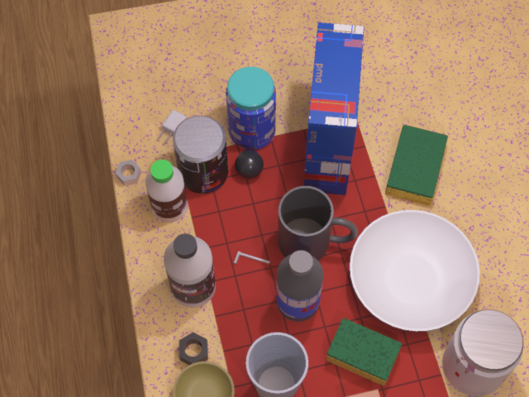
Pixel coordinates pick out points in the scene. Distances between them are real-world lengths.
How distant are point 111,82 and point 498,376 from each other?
2.407 ft

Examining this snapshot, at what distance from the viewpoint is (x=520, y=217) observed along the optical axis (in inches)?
56.77

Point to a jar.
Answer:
[251,107]

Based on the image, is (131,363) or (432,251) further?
(131,363)

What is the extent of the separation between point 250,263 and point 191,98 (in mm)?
290

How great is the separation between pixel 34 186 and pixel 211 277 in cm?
93.8

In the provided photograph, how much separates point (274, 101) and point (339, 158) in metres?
0.129

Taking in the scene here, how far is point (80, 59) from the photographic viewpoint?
2293 mm

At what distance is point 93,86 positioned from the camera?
226.2 cm

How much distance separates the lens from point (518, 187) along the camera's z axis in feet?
4.800

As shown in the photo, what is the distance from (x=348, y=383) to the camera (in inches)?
52.66

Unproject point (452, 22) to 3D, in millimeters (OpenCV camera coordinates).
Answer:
(302, -282, 1589)

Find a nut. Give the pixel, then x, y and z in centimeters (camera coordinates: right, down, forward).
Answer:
(189, 341), at (-10.2, 19.4, 134.9)

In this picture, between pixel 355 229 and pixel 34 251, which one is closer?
pixel 355 229

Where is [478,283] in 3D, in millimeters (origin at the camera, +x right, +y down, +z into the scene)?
(292, 116, 1351)

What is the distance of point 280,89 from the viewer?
60.50 inches

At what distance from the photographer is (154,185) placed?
135.8 centimetres

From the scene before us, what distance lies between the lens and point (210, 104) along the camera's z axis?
152.6cm

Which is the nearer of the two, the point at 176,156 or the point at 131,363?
the point at 176,156
